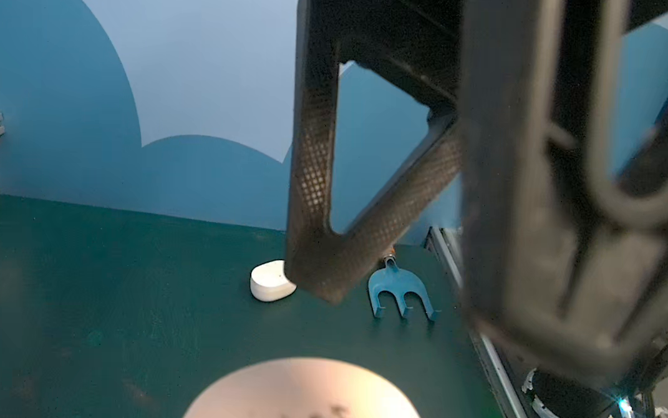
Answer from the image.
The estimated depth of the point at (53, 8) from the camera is 20.0 in.
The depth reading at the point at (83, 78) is 21.7 in.
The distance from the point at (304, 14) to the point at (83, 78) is 22.6 in.
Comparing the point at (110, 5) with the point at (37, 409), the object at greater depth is the point at (110, 5).
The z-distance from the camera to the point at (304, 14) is 4.2 in.
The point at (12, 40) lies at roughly 20.4 in from the camera.
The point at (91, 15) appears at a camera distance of 20.3 in.
